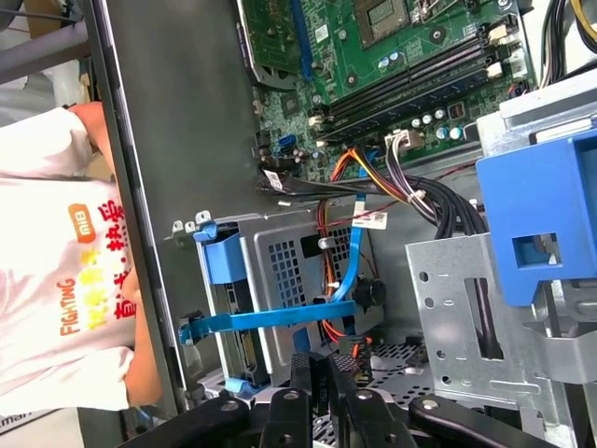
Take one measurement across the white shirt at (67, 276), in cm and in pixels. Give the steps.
Physical span ≈ 53.5 cm
Endpoints: (67, 111), (67, 406)
Span in pixels = 406 − 111 = 295 px
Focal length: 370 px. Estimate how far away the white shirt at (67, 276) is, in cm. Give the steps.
Depth = focal length × physical span ÷ span in pixels = 370 × 53.5 ÷ 295 = 67.1 cm
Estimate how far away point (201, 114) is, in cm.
33.4
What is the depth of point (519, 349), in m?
0.120
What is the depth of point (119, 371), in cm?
67.8
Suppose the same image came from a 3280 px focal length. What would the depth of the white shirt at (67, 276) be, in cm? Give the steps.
Depth = focal length × physical span ÷ span in pixels = 3280 × 53.5 ÷ 295 = 594.8 cm
